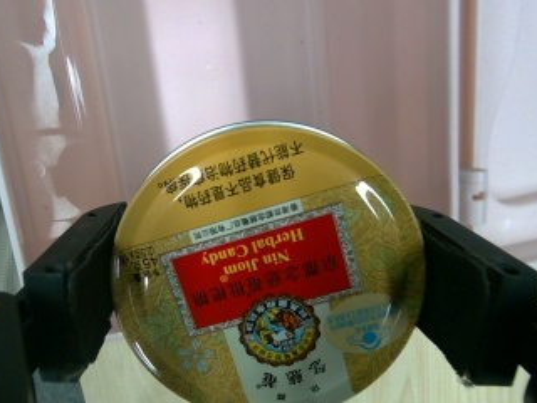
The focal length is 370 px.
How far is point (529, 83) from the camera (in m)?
0.156
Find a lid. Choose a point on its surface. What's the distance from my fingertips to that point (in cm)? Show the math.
Where the fingertips would meet: at (254, 222), depth: about 11.2 cm
Lid: at (269, 272), depth: about 7.0 cm
Ahead = object depth - fingertip depth = 7.0 - 11.2 = -4.2 cm
Right of the fingertips: about -0.1 cm
Down from the fingertips: about 0.7 cm
Straight-line distance = sqrt(ahead^2 + right^2 + down^2) = sqrt((-4.2)^2 + (-0.1)^2 + 0.7^2) = 4.3 cm
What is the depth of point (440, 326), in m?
0.072
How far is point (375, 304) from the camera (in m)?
0.071
